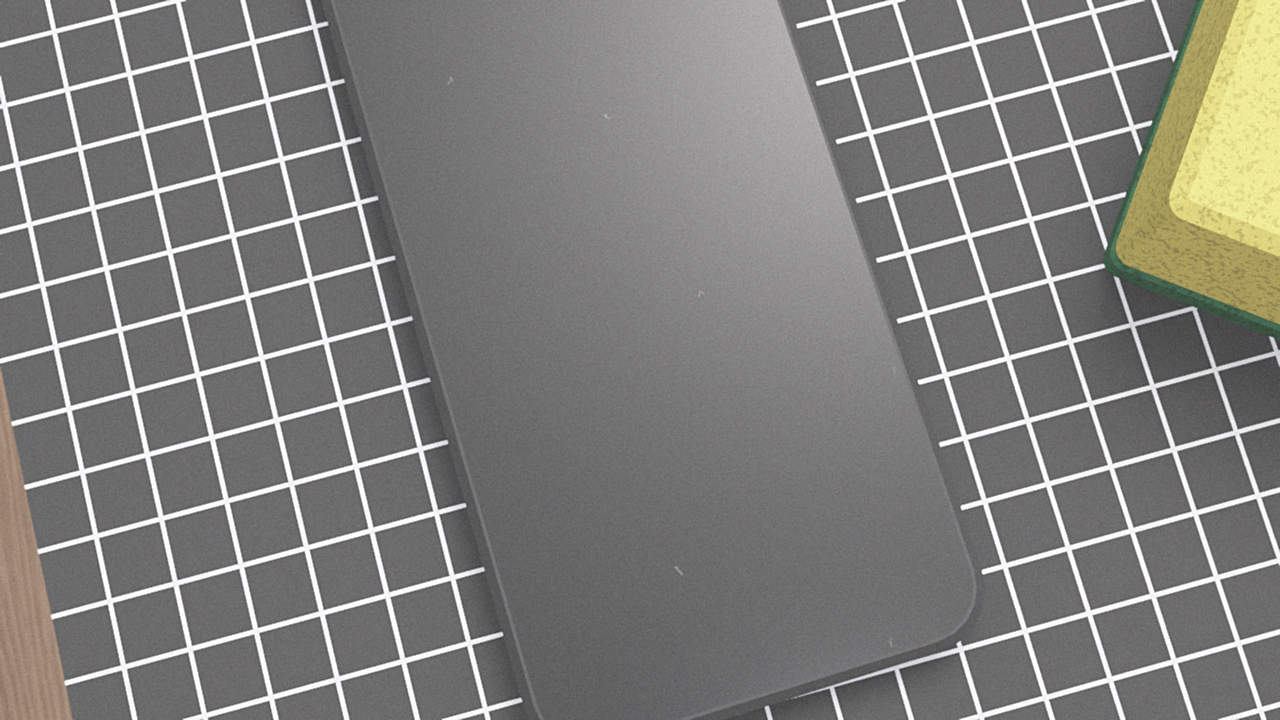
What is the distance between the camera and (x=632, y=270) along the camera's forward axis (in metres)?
0.25

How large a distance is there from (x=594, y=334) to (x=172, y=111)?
0.249ft

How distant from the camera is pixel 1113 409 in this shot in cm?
25.4

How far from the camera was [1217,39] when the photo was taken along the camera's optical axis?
0.770 feet

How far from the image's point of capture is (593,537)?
0.24 meters

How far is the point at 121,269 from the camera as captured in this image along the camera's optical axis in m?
0.26

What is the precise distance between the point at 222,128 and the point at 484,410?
6.3cm

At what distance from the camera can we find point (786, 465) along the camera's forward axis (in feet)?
0.80

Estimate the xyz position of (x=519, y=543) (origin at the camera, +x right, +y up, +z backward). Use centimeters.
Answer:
(-1.7, -2.6, -24.1)

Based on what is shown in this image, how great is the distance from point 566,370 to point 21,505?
3.044ft

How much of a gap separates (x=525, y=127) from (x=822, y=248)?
0.05 metres

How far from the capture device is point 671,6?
257 millimetres

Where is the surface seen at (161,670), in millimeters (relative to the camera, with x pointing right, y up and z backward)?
(-70, -45, -246)

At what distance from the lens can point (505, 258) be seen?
249 mm

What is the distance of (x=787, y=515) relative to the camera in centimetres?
24.2

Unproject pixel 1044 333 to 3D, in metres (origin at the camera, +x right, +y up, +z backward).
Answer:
(0.061, 0.004, -0.256)

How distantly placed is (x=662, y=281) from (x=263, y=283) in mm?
61

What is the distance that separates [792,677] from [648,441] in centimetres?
3.9
